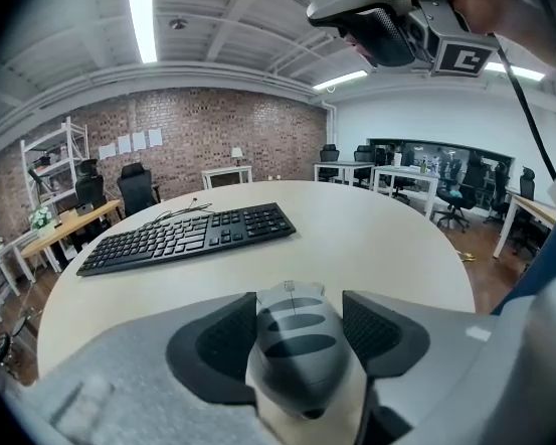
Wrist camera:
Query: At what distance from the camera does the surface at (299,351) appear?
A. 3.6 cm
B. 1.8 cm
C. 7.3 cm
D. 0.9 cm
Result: C
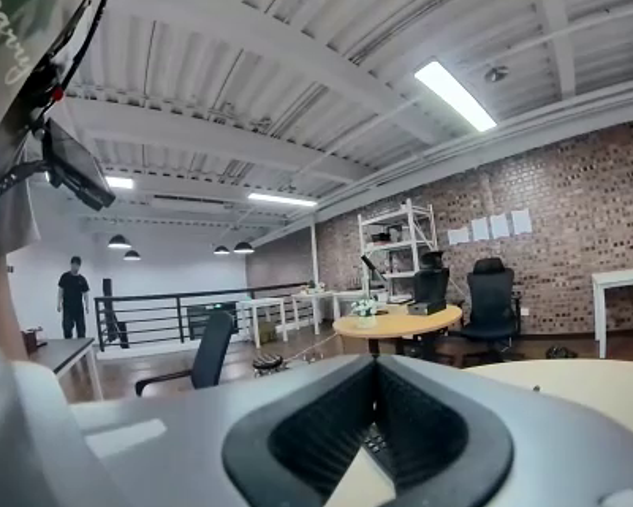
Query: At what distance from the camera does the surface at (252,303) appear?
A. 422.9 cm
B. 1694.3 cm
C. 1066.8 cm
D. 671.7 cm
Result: A
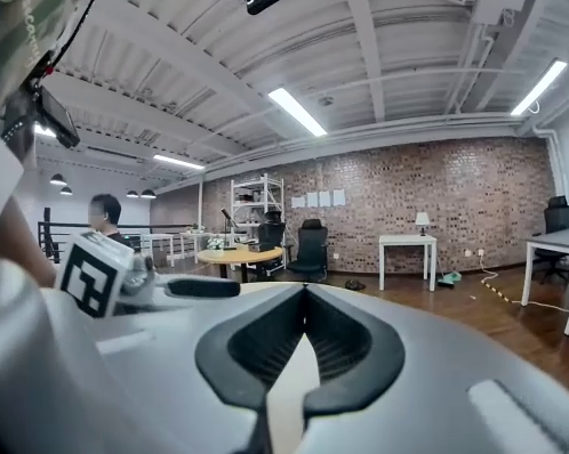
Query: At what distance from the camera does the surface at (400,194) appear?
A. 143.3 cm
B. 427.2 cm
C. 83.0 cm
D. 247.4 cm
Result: D
